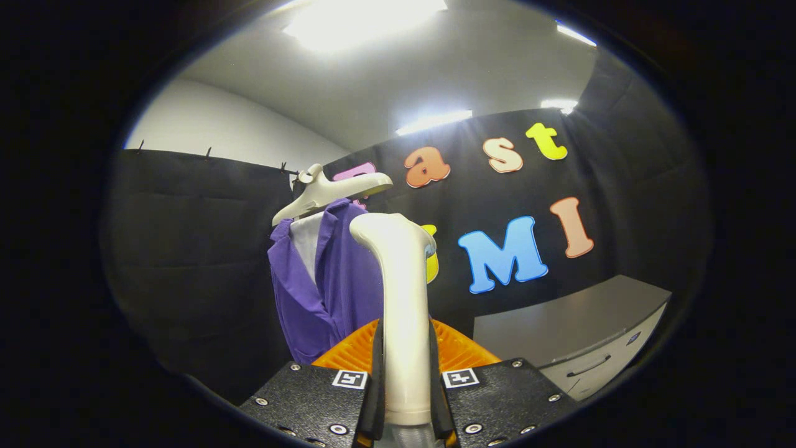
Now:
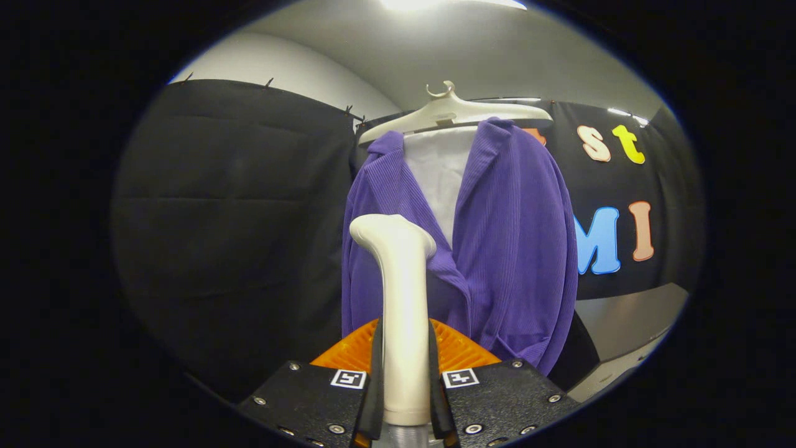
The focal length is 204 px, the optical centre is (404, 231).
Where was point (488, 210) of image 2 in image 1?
[332, 273]
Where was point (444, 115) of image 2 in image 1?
[309, 204]
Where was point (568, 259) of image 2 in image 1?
hidden
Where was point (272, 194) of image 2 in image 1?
[232, 258]
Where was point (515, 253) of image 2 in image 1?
[349, 298]
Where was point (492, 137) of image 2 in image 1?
[327, 224]
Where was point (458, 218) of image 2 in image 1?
[317, 278]
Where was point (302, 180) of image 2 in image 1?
[253, 242]
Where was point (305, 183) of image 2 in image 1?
[256, 244]
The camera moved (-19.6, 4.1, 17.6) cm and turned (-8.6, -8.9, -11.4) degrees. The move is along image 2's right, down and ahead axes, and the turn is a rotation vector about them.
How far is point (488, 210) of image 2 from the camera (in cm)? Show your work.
Same point in image 1: (332, 273)
Lens distortion: too large to triangulate
Depth: about 23.5 cm
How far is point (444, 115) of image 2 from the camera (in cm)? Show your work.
Same point in image 1: (309, 204)
Lens distortion: too large to triangulate
Depth: about 29.6 cm
